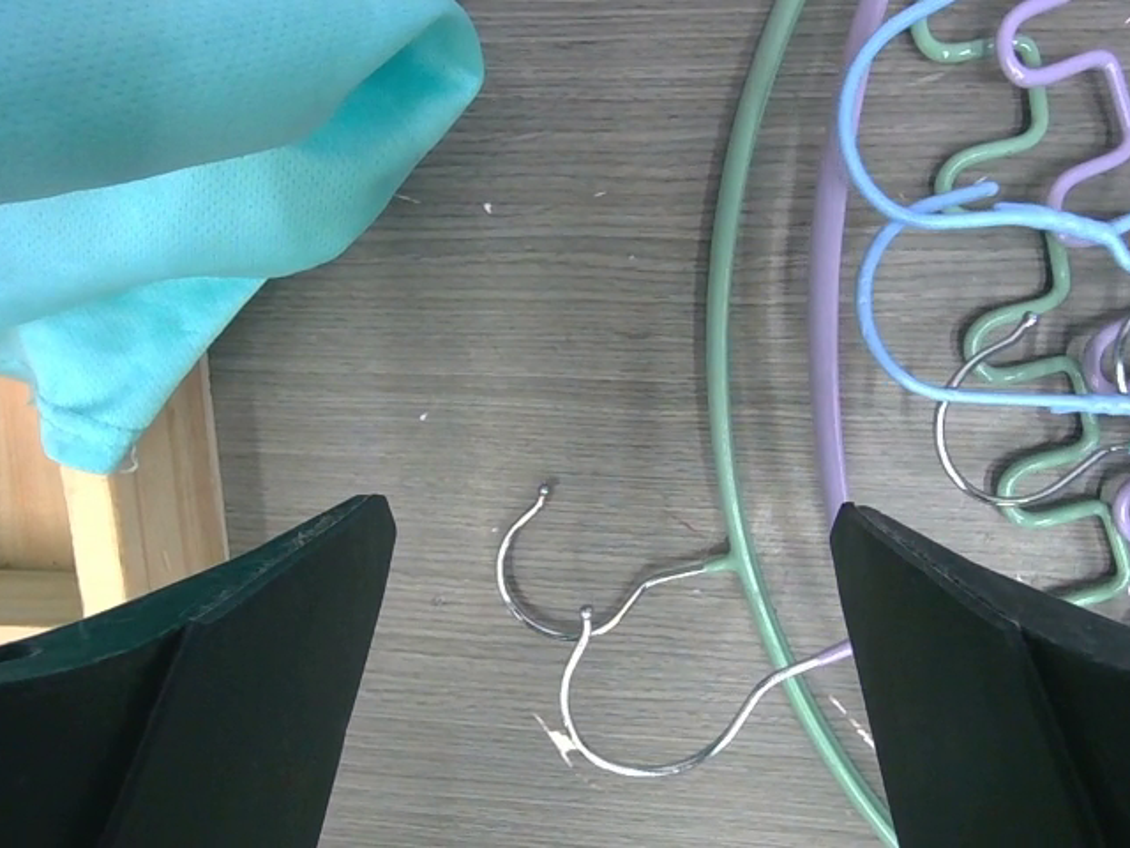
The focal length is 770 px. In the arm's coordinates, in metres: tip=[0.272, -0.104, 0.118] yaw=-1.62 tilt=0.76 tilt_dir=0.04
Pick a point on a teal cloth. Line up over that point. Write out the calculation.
Teal cloth: at (138, 154)
Going straight down, the gripper lands at: (637, 445)
Offset right in the image ≈ -0.059 m
Offset up in the image ≈ 0.060 m
Image right, in the arm's axes = (cos(yaw), sin(yaw)) = (cos(-1.62), sin(-1.62)) = (-0.049, -0.999)
Image up, in the arm's axes = (-sin(yaw), cos(yaw)) = (0.999, -0.049)
Move = offset right × image right + offset up × image up = -0.059 × (-0.049, -0.999) + 0.060 × (0.999, -0.049) = (0.063, 0.056) m
Goal = tip + move = (0.272, -0.104) + (0.063, 0.056) = (0.335, -0.048) m
Distance to move = √(0.063² + 0.056²) = 0.084 m
Lined up before the move (within 0.02 m)? 0.084 ≥ 0.02, so no
